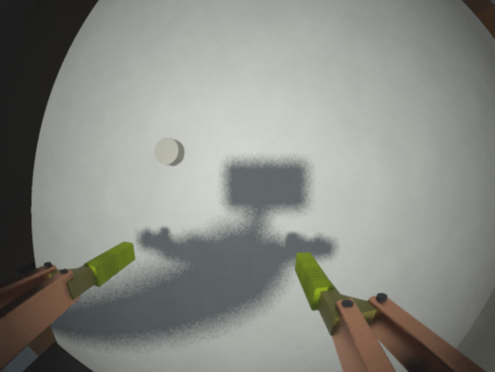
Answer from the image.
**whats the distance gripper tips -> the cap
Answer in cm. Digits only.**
8.9

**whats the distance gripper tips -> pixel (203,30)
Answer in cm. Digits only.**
19.8

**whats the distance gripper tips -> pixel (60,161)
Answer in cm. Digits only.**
22.4

